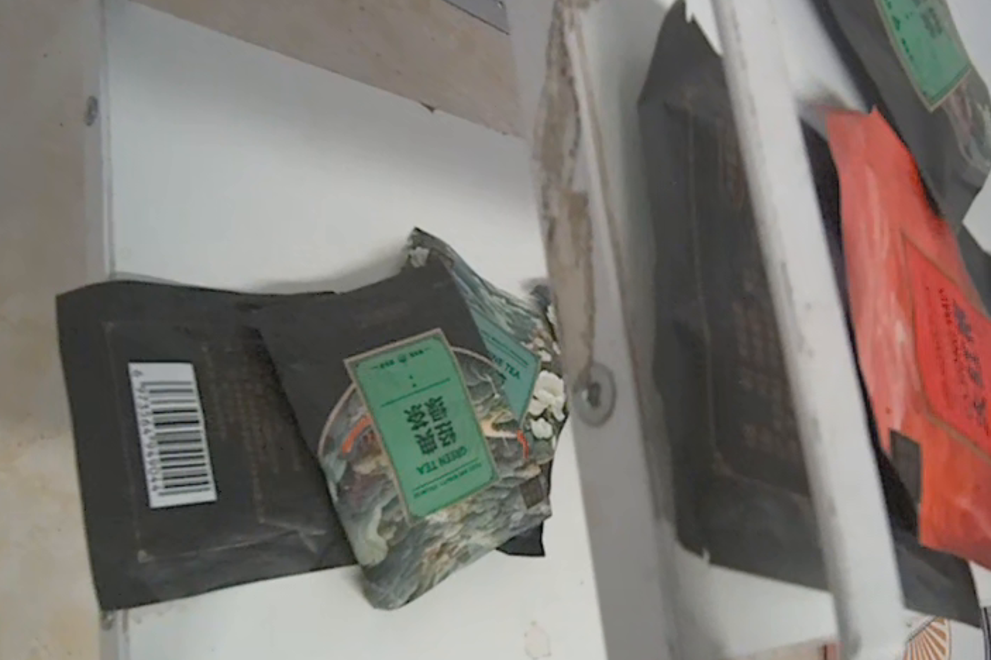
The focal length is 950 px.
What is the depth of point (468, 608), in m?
0.297
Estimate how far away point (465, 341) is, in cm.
30.9
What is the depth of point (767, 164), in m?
0.106
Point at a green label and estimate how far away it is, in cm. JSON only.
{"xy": [413, 384], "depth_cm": 28.9}
